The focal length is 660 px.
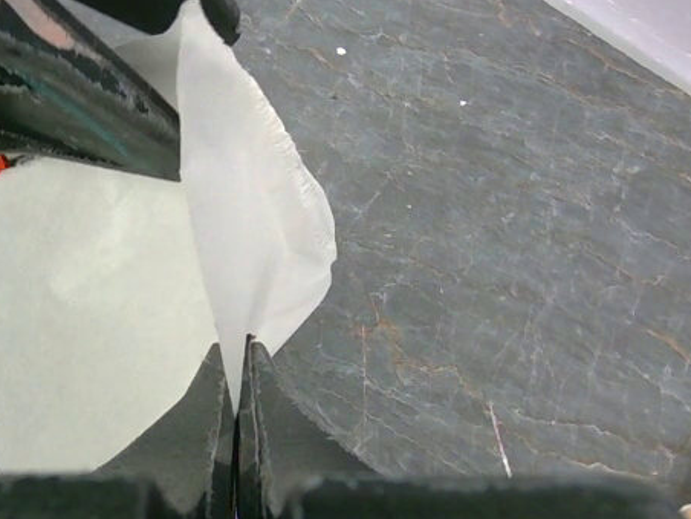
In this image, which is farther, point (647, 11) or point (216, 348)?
point (647, 11)

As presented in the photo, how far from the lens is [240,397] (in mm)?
108

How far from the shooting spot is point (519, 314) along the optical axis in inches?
17.49

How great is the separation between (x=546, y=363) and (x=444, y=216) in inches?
4.53

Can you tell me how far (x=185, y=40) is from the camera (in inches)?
4.50

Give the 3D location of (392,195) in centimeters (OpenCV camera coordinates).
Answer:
(3.0, -4.4, 46.5)

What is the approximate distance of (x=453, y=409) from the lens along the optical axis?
413mm

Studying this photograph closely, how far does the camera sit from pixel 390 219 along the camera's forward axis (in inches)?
18.02

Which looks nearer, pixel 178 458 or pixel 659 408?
pixel 178 458

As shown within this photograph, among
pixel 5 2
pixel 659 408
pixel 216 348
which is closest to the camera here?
pixel 5 2

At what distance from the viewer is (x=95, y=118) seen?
97 millimetres

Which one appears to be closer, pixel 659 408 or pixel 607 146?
pixel 659 408

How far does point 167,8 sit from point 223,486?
86mm

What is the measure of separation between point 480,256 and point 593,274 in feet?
0.25

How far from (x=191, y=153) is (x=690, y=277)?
441 millimetres

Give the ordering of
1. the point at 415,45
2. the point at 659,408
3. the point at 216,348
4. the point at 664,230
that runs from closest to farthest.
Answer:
the point at 216,348
the point at 659,408
the point at 664,230
the point at 415,45

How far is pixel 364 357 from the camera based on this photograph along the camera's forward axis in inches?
16.43

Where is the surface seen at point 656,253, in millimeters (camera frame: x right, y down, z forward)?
(205, -3, 477)

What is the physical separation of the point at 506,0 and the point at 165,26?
18.97 inches

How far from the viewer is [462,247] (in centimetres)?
45.7

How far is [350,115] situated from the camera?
0.49 m

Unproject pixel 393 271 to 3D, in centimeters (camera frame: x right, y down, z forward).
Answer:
(3.0, 0.8, 44.3)
